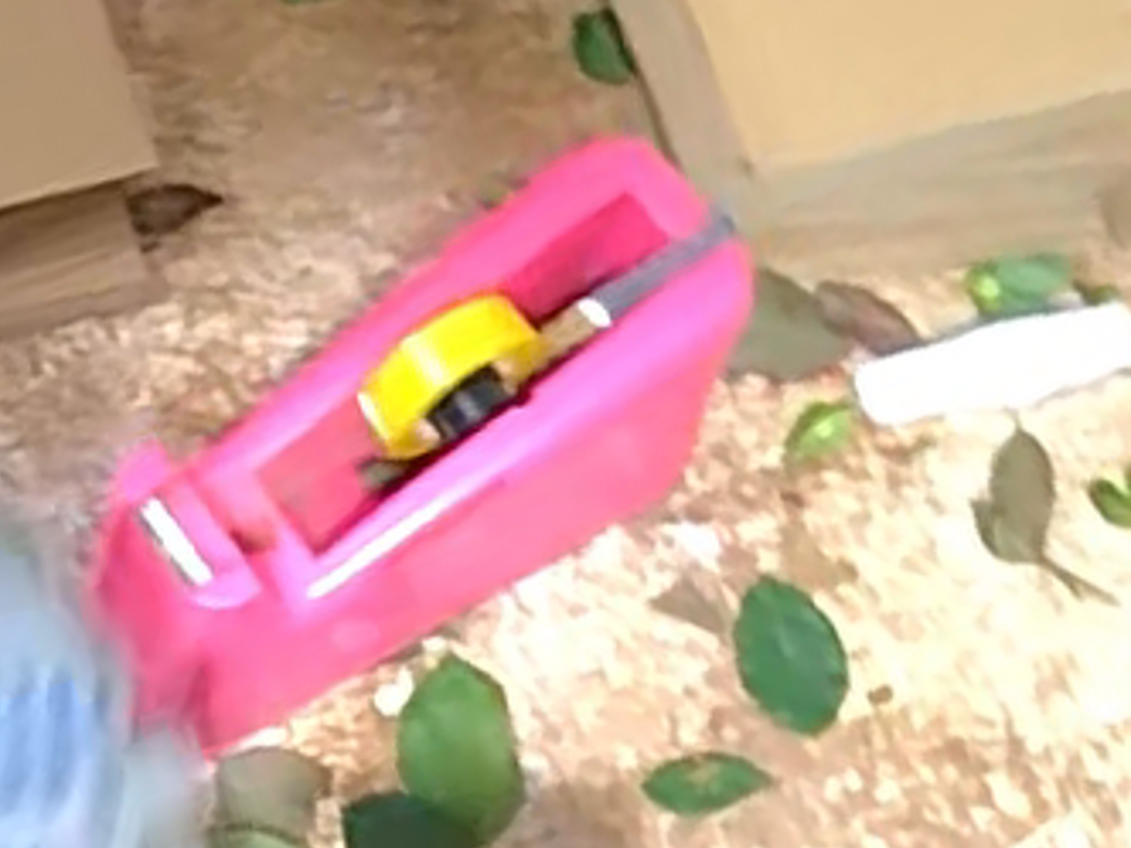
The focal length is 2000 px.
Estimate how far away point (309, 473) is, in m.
0.533
